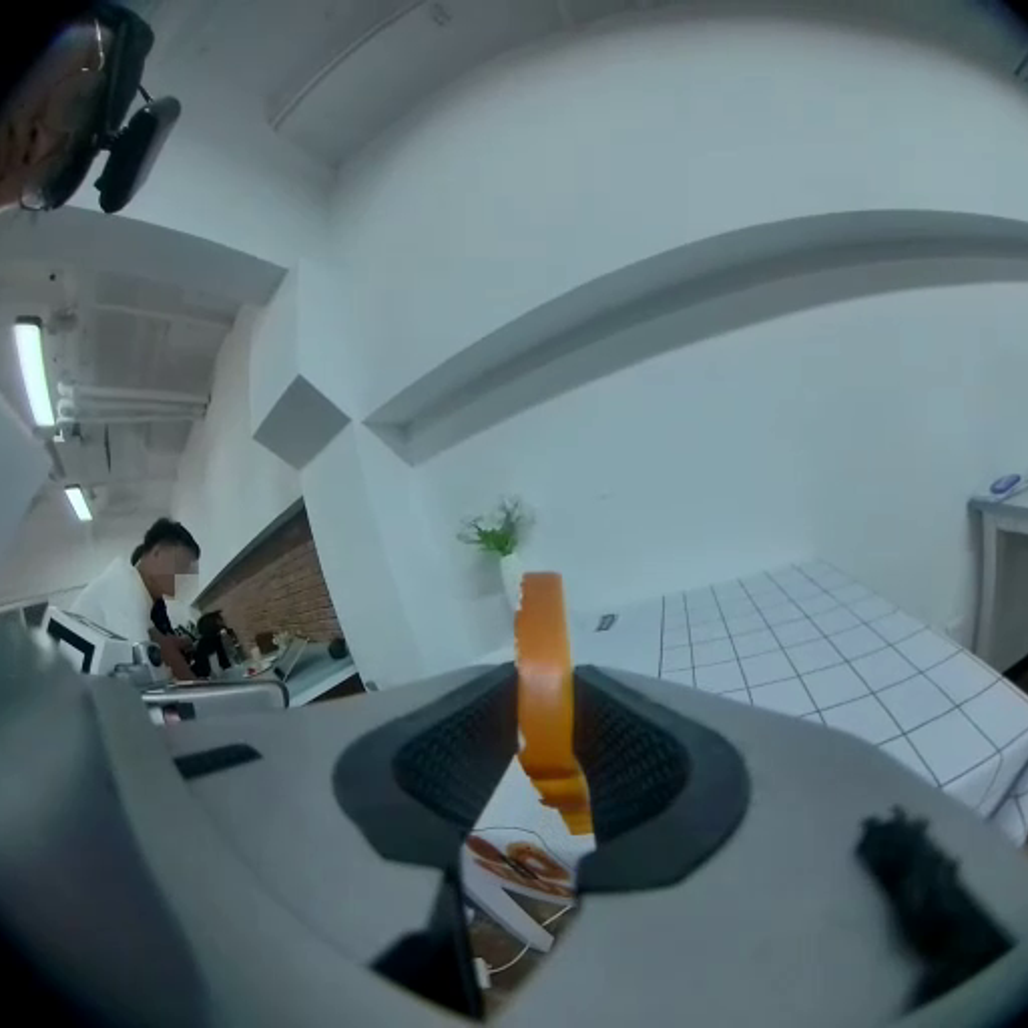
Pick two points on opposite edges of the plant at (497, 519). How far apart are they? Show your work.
True span ≈ 14.6 cm
Endpoints: (484, 549), (507, 498)
Span in the image = √((507 − 484)² + (549 − 498)²) = 56 px
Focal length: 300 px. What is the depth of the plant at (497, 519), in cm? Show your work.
Depth = focal length × true span / span in the image = 300 × 14.6 / 56 = 78.2 cm
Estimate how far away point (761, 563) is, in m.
0.630
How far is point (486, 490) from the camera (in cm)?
87.6
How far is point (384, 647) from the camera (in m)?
0.818
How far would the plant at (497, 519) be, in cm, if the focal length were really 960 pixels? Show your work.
Depth = focal length × true span / span in the image = 960 × 14.6 / 56 = 250.3 cm
